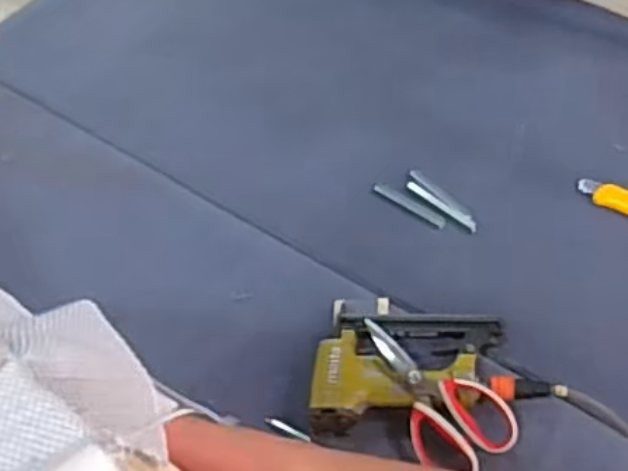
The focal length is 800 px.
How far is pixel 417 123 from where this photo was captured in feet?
3.340

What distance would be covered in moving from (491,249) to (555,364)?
0.158 meters

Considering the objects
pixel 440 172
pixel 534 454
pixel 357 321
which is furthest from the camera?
pixel 440 172

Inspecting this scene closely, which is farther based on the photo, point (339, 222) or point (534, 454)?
point (339, 222)

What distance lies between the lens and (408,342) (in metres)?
0.891

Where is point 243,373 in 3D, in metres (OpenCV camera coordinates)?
(-0.071, 0.150, 0.919)

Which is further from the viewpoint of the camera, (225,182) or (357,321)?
(225,182)

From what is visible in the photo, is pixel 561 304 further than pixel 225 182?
No

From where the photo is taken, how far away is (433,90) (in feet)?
3.367

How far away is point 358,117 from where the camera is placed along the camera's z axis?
1044 millimetres

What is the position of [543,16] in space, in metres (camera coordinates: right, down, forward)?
(0.305, -0.295, 1.039)

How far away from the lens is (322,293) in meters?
0.950

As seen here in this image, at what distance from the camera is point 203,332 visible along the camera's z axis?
954mm

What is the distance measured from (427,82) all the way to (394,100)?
0.163 ft

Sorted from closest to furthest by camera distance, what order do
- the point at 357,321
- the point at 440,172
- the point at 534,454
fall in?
the point at 534,454 < the point at 357,321 < the point at 440,172

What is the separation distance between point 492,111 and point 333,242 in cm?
26.2

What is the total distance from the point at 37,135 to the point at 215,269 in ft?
1.043

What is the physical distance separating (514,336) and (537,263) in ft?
0.304

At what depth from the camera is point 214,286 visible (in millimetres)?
977

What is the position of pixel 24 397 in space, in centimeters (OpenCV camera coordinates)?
(-8.6, 5.0, 27.6)

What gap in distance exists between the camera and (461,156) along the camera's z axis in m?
0.991

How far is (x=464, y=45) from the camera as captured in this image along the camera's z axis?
103.6cm

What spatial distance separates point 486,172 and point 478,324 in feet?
0.707
